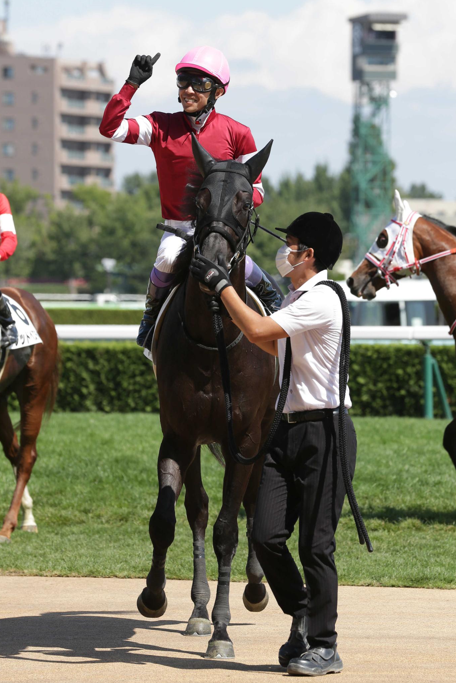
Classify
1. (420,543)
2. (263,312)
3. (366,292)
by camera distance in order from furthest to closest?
(366,292)
(420,543)
(263,312)

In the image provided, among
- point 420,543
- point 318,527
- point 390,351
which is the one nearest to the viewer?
point 318,527

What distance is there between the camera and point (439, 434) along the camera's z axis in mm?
21859

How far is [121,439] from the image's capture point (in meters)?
21.7

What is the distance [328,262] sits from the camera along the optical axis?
29.1ft

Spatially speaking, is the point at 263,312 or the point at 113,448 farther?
the point at 113,448

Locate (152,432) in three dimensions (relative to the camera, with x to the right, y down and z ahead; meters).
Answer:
(-0.86, 1.04, 22.41)

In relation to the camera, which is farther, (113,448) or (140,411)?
(140,411)

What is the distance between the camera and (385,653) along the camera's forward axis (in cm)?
908

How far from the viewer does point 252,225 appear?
10.3 metres

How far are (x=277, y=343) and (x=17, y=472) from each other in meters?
8.08

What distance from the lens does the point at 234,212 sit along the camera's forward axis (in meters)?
8.87

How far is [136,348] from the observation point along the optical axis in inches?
1090

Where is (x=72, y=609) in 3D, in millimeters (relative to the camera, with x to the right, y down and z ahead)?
(-910, 1567, 11466)

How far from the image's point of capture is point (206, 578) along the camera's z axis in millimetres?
11613

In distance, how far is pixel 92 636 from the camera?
10060 millimetres

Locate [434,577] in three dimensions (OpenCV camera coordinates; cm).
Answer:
(137, 156, 1301)

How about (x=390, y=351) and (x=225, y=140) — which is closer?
(x=225, y=140)

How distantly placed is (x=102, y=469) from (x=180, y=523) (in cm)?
272

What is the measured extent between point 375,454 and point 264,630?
9757 mm

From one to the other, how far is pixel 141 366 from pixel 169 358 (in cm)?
1786

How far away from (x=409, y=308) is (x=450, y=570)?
26.6 m

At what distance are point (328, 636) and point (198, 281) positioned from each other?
1703 millimetres
